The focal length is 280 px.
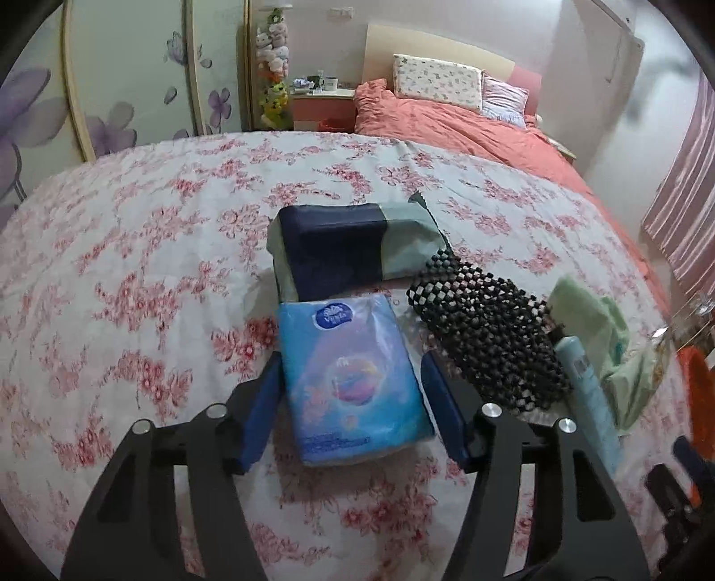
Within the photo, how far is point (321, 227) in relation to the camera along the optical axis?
131mm

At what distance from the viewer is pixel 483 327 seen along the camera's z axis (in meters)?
0.129

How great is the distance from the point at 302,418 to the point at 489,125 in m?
1.920

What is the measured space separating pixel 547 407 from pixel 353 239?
14.4cm

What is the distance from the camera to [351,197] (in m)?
0.214

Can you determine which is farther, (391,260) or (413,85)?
(413,85)

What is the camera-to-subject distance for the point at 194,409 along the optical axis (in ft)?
0.344

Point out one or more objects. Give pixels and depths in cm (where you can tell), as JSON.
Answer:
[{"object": "blue tissue pack", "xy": [352, 375], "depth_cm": 10.1}, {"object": "flowered tablecloth", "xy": [133, 291], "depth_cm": 13.9}, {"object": "green cloth", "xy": [594, 330]}, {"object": "tube", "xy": [586, 393]}, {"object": "black beaded mat", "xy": [486, 330], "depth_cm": 12.6}]

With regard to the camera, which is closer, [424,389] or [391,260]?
[424,389]

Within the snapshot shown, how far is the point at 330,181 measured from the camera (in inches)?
8.94

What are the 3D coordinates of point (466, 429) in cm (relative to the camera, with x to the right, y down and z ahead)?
(3.2, 4.0, 6.9)

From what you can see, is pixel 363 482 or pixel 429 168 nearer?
pixel 363 482

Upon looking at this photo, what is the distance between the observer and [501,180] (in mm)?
280

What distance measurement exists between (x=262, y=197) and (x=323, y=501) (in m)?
0.210

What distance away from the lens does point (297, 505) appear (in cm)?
8.6

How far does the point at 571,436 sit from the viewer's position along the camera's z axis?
0.055 metres

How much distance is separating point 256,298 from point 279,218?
47mm

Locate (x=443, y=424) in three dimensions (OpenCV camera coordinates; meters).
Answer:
(0.029, 0.044, 0.082)
